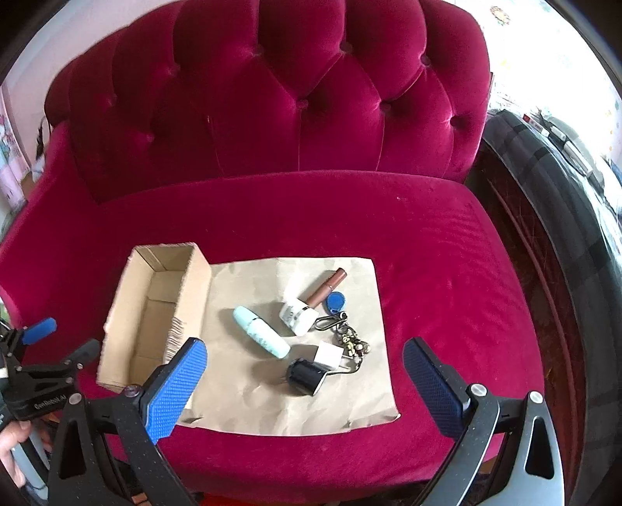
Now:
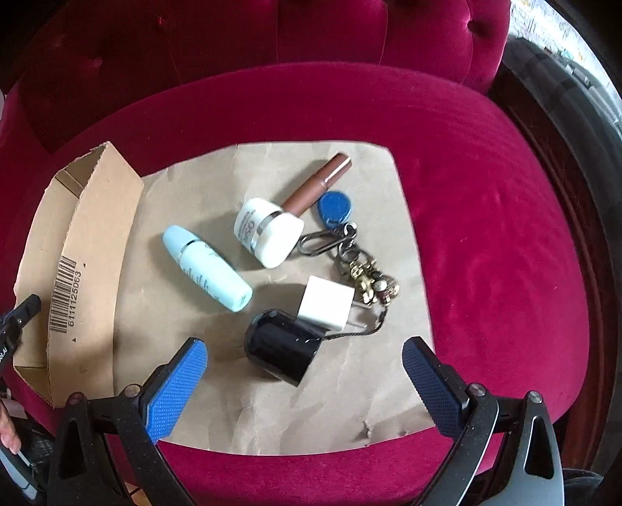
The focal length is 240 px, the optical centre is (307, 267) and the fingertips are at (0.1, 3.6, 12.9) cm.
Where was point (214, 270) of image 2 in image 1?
[269, 336]
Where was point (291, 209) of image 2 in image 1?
[311, 303]
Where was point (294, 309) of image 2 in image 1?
[312, 358]
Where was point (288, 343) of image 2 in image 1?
[309, 374]
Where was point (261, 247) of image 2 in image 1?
[295, 325]
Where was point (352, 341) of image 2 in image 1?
[342, 376]
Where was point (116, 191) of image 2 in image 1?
[199, 277]
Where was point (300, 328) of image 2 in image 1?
[315, 367]
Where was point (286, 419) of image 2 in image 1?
[305, 416]
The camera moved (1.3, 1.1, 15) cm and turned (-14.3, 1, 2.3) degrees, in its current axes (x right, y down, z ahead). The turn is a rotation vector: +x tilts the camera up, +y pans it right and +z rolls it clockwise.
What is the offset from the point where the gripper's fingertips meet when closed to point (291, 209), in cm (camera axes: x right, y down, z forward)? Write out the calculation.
In image 1: (311, 303)
Lens distortion: small
Without the rotation = (311, 303) rotated by (14.3, -1, -2.3) degrees = (307, 243)
Shift in y = 243 − 209 = 34 px
Pixels from centre = 243 − 267 = -24 px
Depth = (focal length × move down − pixels from centre × move ahead) / shift = (240 × 1.1 − (-24) × 15) / 34 = (264 − (-360)) / 34 = 624 / 34 = 18.4 cm
Right of the camera = (x − centre x) × depth / focal length = (291 − 307) × 18.4 / 240 = -1.2 cm
Down from the camera = (y − centre y) × depth / focal length = (209 − 267) × 18.4 / 240 = -4.4 cm
From the fingertips = (right, down, depth) − fingertips = (-1.2, -4.4, 18.4) − (0.1, 3.6, 12.9) = (-1.3, -8.0, 5.5) cm
If I closed now, would that point be between the fingertips? no
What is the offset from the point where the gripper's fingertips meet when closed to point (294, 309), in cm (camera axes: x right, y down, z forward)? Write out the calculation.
In image 1: (312, 358)
Lens distortion: too large to triangulate
Estimated depth ≈ 16.8 cm
Right of the camera = (x − centre x) × depth / focal length = (294 − 307) × 16.8 / 240 = -0.9 cm
Down from the camera = (y − centre y) × depth / focal length = (309 − 267) × 16.8 / 240 = 2.9 cm
From the fingertips = (right, down, depth) − fingertips = (-0.9, 2.9, 16.8) − (0.1, 3.6, 12.9) = (-1.0, -0.7, 3.9) cm
If I closed now, would that point be between the fingertips? no
